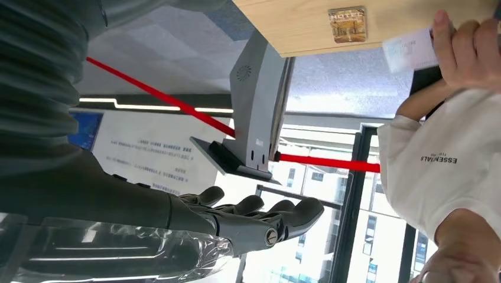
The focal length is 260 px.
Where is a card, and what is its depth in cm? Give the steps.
Location: (347, 17)
Edge pixels: (331, 26), (366, 24)
Apparent size = sqrt((366 - 331)^2 + (26 - 24)^2) = 35 px
Real size: about 5.7 cm
Depth = focal length * real size / apparent size = 260 * 5.7 / 35 = 42.3 cm
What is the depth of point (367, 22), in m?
0.423
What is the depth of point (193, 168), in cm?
355.6
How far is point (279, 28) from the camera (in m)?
0.489
